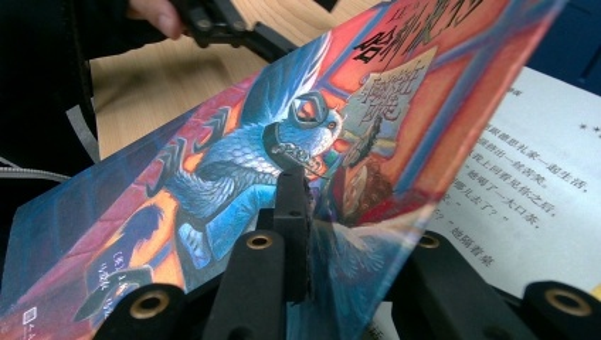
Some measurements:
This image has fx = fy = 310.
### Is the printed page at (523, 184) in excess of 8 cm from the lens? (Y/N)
Y

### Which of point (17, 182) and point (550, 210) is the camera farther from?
point (17, 182)

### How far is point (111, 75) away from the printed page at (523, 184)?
41.4 cm

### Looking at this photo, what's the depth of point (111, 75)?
36.1 cm

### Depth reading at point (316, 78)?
16.2 cm

